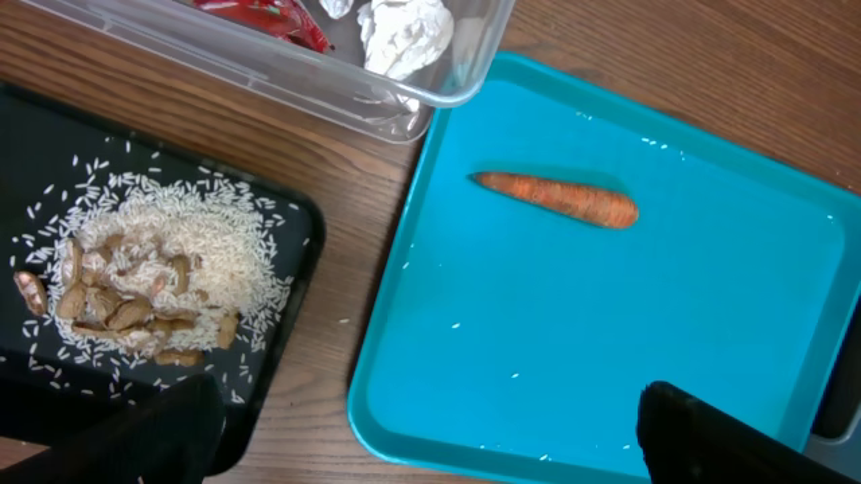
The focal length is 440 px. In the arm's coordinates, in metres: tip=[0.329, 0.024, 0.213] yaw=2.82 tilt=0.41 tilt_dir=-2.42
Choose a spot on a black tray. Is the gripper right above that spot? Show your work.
Black tray: pixel (51, 133)
Where the gripper would land: (363, 258)
Offset right in the image ≈ -0.183 m
Offset up in the image ≈ 0.080 m
Image right, in the arm's axes = (cos(yaw), sin(yaw)) = (cos(2.82), sin(2.82)) = (-0.949, 0.316)
Image up, in the arm's axes = (-sin(yaw), cos(yaw)) = (-0.316, -0.949)
Move = offset right · image right + offset up · image up = -0.183 · (-0.949, 0.316) + 0.080 · (-0.316, -0.949) = (0.148, -0.134) m
New position = tip + move = (0.329, 0.024) + (0.148, -0.134) = (0.477, -0.110) m
Distance to move = √(0.148² + (-0.134)²) = 0.200 m
Lined up (within 0.02 m)? 0.200 ≥ 0.02, so no
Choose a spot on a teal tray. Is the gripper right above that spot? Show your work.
Teal tray: pixel (545, 311)
Where the gripper would land: (363, 258)
Offset right in the image ≈ 0.139 m
Offset up in the image ≈ -0.043 m
Image right, in the arm's axes = (cos(yaw), sin(yaw)) = (cos(2.82), sin(2.82)) = (-0.949, 0.316)
Image up, in the arm's axes = (-sin(yaw), cos(yaw)) = (-0.316, -0.949)
Move = offset right · image right + offset up · image up = 0.139 · (-0.949, 0.316) + (-0.043) · (-0.316, -0.949) = (-0.118, 0.085) m
New position = tip + move = (0.329, 0.024) + (-0.118, 0.085) = (0.211, 0.109) m
Distance to move = √((-0.118)² + 0.085²) = 0.145 m
Lined up (within 0.02 m)? 0.145 ≥ 0.02, so no
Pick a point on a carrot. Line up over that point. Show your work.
Carrot: pixel (596, 206)
Where the gripper would land: (363, 258)
Offset right in the image ≈ 0.163 m
Offset up in the image ≈ 0.039 m
Image right, in the arm's axes = (cos(yaw), sin(yaw)) = (cos(2.82), sin(2.82)) = (-0.949, 0.316)
Image up, in the arm's axes = (-sin(yaw), cos(yaw)) = (-0.316, -0.949)
Move = offset right · image right + offset up · image up = 0.163 · (-0.949, 0.316) + 0.039 · (-0.316, -0.949) = (-0.167, 0.014) m
New position = tip + move = (0.329, 0.024) + (-0.167, 0.014) = (0.162, 0.038) m
Distance to move = √((-0.167)² + 0.014²) = 0.168 m
Lined up to begin with (within 0.02 m)? 0.168 ≥ 0.02, so no
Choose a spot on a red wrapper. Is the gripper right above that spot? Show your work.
Red wrapper: pixel (291, 26)
Where the gripper would land: (363, 258)
Offset right in the image ≈ -0.042 m
Offset up in the image ≈ 0.142 m
Image right, in the arm's axes = (cos(yaw), sin(yaw)) = (cos(2.82), sin(2.82)) = (-0.949, 0.316)
Image up, in the arm's axes = (-sin(yaw), cos(yaw)) = (-0.316, -0.949)
Move = offset right · image right + offset up · image up = -0.042 · (-0.949, 0.316) + 0.142 · (-0.316, -0.949) = (-0.005, -0.148) m
New position = tip + move = (0.329, 0.024) + (-0.005, -0.148) = (0.324, -0.124) m
Distance to move = √((-0.005)² + (-0.148)²) = 0.148 m
Lined up (within 0.02 m)? 0.148 ≥ 0.02, so no
